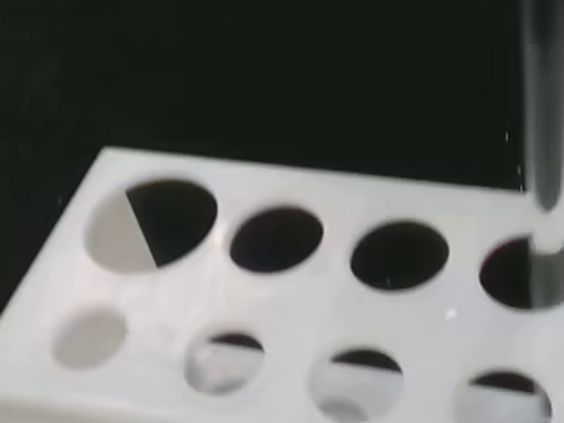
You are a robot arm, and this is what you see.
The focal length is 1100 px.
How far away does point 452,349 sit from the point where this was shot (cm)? About 22 centimetres from the camera.
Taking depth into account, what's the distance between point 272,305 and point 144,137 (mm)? ~191 millimetres
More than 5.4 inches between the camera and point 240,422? Yep.
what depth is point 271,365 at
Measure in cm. Its depth is about 23 centimetres.
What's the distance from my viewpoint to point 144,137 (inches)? Estimated at 16 inches.
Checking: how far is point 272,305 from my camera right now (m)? The camera is 0.23 metres from point 272,305.
